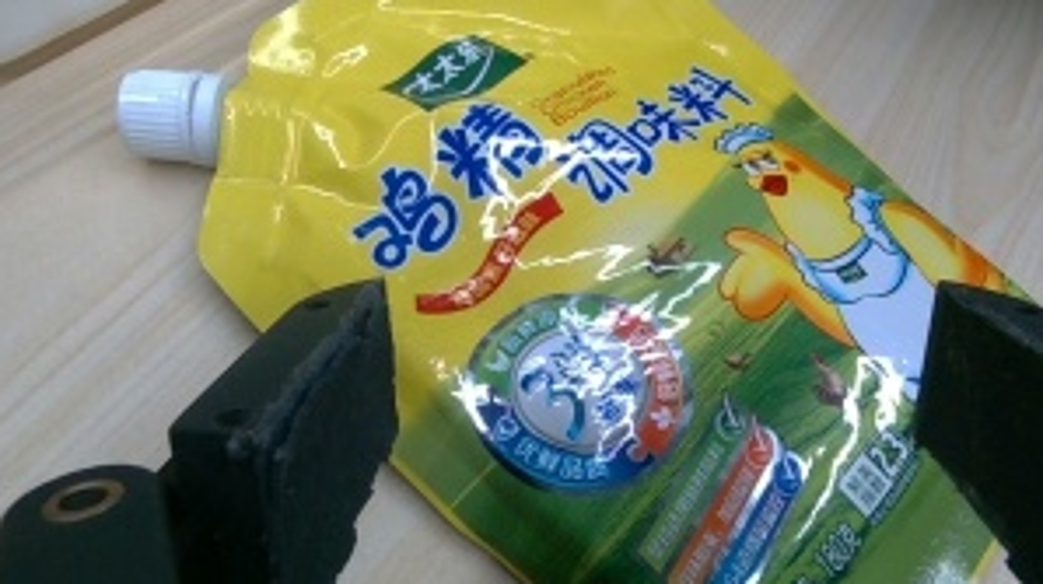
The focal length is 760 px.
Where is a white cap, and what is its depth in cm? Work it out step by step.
Pixel: (173, 99)
Edges: (121, 107), (218, 121)
Size in the image = √((218 − 121)² + (121 − 107)²) = 98 px
Actual size ≈ 2.0 cm
Depth = focal length × actual size / size in the image = 760 × 2.0 / 98 = 15.5 cm
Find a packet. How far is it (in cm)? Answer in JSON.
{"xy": [523, 141], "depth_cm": 17.5}
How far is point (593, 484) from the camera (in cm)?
13.7
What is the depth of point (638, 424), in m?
0.14
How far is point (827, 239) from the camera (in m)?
0.17
